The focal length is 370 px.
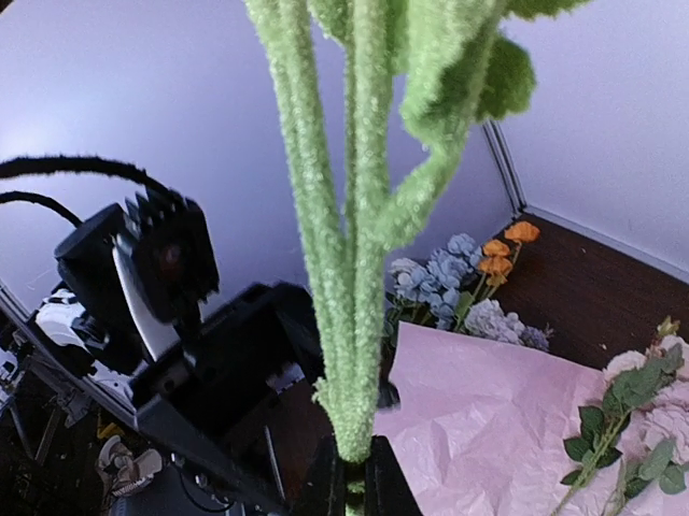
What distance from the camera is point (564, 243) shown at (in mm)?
611

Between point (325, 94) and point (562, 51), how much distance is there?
39.9cm

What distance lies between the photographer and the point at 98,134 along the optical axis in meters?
0.488

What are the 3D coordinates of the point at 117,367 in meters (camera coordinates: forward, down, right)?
(0.243, 0.089, -0.186)

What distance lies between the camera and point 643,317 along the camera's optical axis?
409 mm

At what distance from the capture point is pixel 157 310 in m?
0.137

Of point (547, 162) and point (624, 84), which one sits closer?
point (624, 84)

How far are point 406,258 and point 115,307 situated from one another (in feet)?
2.023

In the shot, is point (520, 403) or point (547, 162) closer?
point (520, 403)

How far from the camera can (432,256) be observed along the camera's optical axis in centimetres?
78.7

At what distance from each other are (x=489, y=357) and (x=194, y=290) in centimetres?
38.2

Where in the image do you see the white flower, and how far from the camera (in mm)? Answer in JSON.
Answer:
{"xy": [350, 409], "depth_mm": 82}

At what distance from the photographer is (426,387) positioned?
465 millimetres

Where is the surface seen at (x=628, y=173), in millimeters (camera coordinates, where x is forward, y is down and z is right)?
(450, -130, 438)

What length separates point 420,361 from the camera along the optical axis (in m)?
0.480

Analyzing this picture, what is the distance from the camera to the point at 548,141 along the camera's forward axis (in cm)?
58.7

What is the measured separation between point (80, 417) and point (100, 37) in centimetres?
128.9

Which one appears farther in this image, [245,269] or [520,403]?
[245,269]
